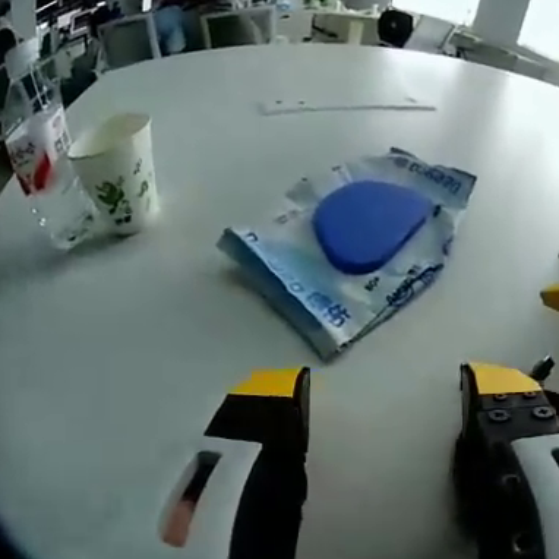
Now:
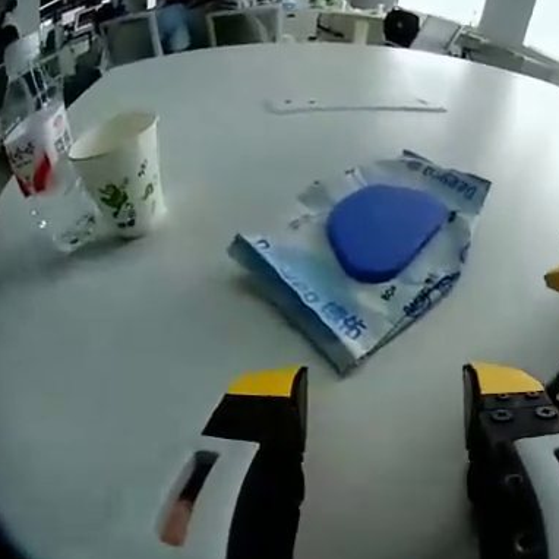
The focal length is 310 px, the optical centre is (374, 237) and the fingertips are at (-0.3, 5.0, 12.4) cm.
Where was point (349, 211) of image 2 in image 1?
[334, 206]
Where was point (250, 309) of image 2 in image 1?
[240, 301]
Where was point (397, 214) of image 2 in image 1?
[382, 209]
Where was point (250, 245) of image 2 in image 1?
[240, 238]
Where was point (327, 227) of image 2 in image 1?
[313, 222]
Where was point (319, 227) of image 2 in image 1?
[306, 222]
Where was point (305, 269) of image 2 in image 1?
[290, 261]
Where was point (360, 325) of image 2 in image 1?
[344, 314]
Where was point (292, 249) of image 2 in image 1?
[279, 242]
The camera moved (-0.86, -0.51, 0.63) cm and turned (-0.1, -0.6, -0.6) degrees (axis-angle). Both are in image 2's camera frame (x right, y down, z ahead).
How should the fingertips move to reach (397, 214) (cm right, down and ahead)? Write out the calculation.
Same point in image 1: (382, 209)
Lens distortion: small
With the camera's turn undone = (382, 209) rotated by (0.1, 0.6, 0.6) degrees = (386, 209)
Disparity in x = 386 - 397 = -11 px
Pixels from centre = 386 - 374 = 12 px
Depth = (focal length * move right - pixels from centre * move ahead) / disparity = (310 * (-0.86) - 12 * 0.63) / (-11) = (-266.6 - 7.56) / (-11) = -274.16 / (-11) = 24.9 cm
Right of the camera = (x - centre x) * depth / focal length = (397 - 374) * 24.9 / 310 = 1.8 cm
Down from the camera = (y - centre y) * depth / focal length = (214 - 237) * 24.9 / 310 = -1.8 cm
Offset = (right, down, depth) - fingertips = (1.8, -1.8, 24.9) - (-0.3, 5.0, 12.4) = (2.1, -6.8, 12.5) cm
Would the fingertips close on that exact spot? no
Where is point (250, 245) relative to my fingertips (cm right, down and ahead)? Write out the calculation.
Same point in image 1: (240, 238)
Lens distortion: small
With the camera's turn undone = (240, 238) rotated by (0.1, 0.6, 0.6) degrees = (244, 236)
Disparity in y = 236 - 245 = -9 px, too small to triangulate
Estimated depth ~ 17.2 cm
Right of the camera ~ -7.3 cm
Down from the camera ~ 0.4 cm
Offset = (right, down, depth) - fingertips = (-7.3, 0.4, 17.2) - (-0.3, 5.0, 12.4) = (-7.0, -4.6, 4.8) cm
Would the fingertips close on that exact spot? no
